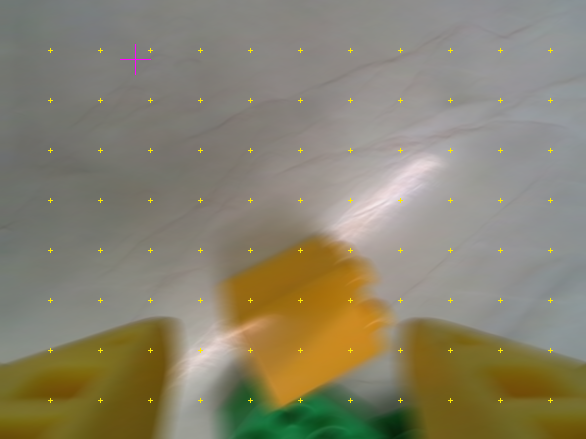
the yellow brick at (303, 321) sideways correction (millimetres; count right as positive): +4
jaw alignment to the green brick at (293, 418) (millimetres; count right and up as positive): [+2, -61]
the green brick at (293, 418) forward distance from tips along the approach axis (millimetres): 23
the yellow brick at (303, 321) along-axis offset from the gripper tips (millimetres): 23
